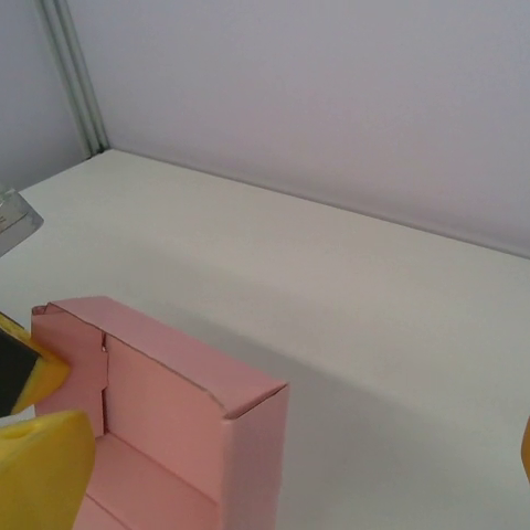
Q: How far would the fingers have to move in a straight line to touch the paper box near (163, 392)?
A: 0.177 m
